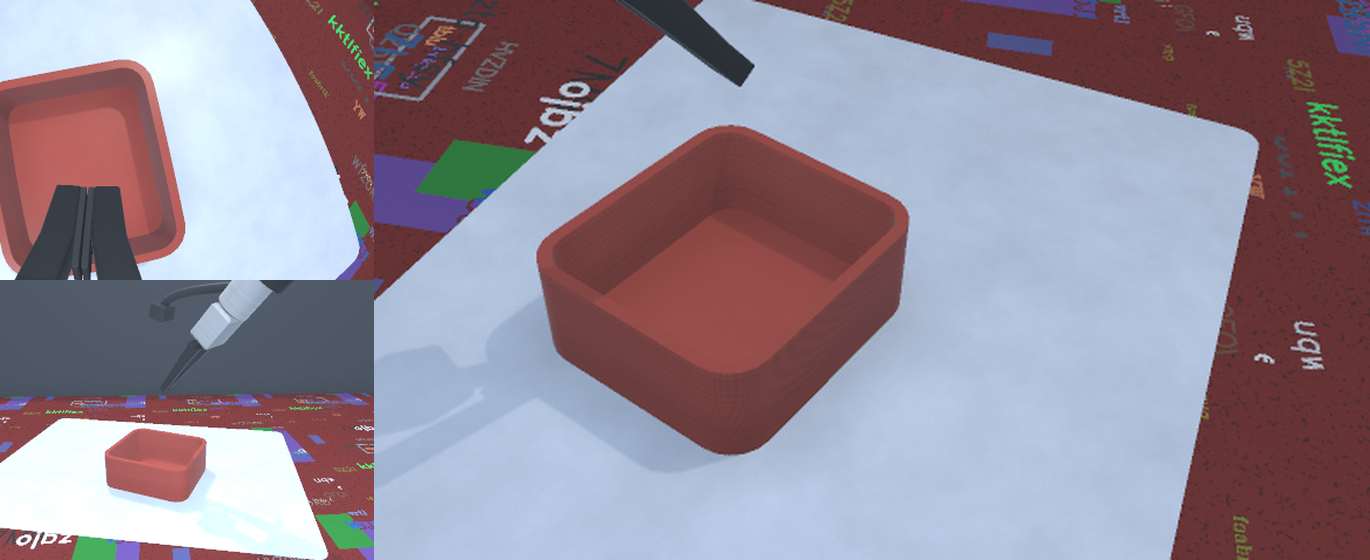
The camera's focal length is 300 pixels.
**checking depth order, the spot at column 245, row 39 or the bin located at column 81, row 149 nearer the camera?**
bin located at column 81, row 149

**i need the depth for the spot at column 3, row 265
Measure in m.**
0.233

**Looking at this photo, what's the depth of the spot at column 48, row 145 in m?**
0.251

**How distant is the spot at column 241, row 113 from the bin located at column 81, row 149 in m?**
0.163

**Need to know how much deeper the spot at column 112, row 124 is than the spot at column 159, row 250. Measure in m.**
0.053

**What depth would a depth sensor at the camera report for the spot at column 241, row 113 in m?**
0.308

